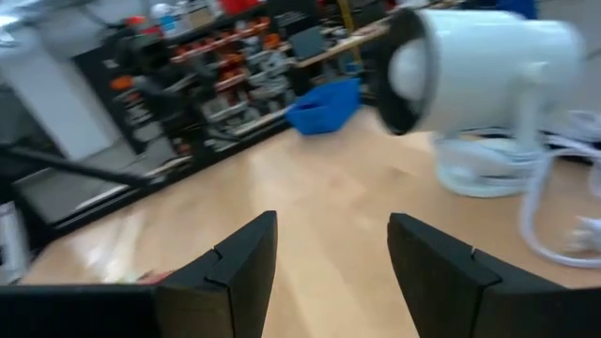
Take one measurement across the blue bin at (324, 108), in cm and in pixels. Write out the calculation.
True size ≈ 15.9 cm
Edge pixels: (287, 117), (359, 101)
Size in pixels = √((359 - 287)² + (117 - 101)²) = 74 px
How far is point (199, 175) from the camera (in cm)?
65.8
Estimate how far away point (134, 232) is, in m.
0.520
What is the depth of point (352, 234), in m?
0.319
